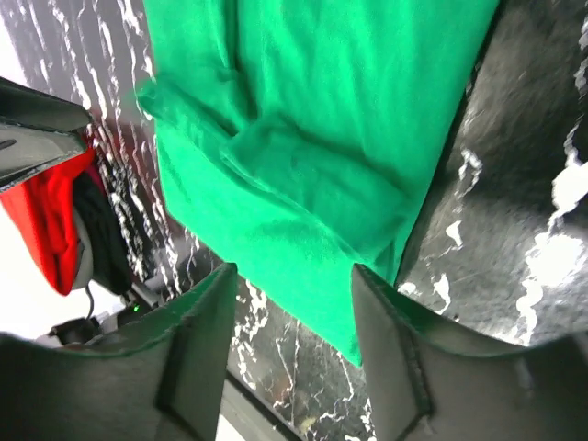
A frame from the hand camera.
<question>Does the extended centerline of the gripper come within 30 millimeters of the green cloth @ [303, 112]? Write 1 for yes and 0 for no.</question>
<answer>1</answer>
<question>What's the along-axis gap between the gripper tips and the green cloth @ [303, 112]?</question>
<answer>8.7 centimeters</answer>
